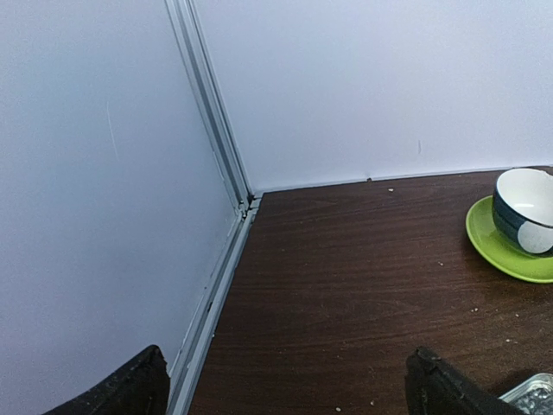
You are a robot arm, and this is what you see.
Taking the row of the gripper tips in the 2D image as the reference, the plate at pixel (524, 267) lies above it.
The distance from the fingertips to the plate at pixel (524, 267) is 27.9 cm.
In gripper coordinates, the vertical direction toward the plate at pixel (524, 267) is down.
